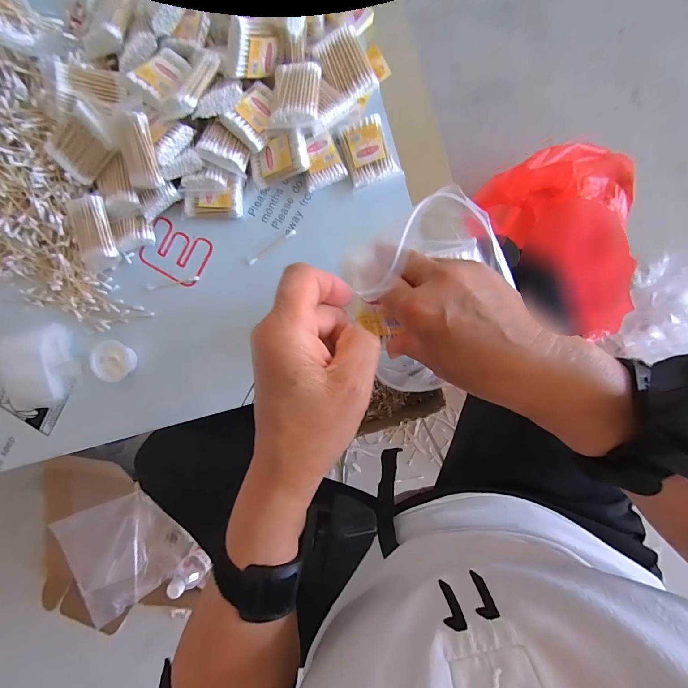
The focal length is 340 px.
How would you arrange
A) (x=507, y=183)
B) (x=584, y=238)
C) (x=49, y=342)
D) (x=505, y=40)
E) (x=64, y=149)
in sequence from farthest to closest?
1. (x=505, y=40)
2. (x=584, y=238)
3. (x=507, y=183)
4. (x=49, y=342)
5. (x=64, y=149)

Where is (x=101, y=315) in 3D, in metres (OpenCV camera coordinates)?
(-0.332, -0.039, 0.469)

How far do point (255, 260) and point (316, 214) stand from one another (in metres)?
0.101

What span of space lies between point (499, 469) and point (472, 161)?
31.51 inches

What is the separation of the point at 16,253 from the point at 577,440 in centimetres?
64.5

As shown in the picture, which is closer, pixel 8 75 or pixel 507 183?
pixel 8 75

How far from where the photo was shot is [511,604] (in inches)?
6.49

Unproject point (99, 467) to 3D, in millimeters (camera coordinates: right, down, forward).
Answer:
(-744, 376, 1046)

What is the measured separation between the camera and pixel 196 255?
466 mm

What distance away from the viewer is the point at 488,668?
14.7 cm

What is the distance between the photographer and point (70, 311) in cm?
47.2

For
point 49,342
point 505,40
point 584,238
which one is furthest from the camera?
point 505,40

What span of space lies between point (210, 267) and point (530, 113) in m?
0.842

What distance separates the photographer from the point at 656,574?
302 mm

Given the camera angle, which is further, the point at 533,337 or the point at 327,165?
the point at 327,165

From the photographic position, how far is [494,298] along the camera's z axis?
193 millimetres

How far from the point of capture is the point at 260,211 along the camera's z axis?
18.01 inches

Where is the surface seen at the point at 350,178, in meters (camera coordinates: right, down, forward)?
(0.009, -0.210, 0.436)

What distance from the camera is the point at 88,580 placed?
33.42 inches

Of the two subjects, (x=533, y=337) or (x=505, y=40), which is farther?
(x=505, y=40)

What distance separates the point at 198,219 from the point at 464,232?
1.188ft

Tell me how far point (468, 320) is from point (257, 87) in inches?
16.39

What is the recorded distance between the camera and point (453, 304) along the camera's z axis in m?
0.190
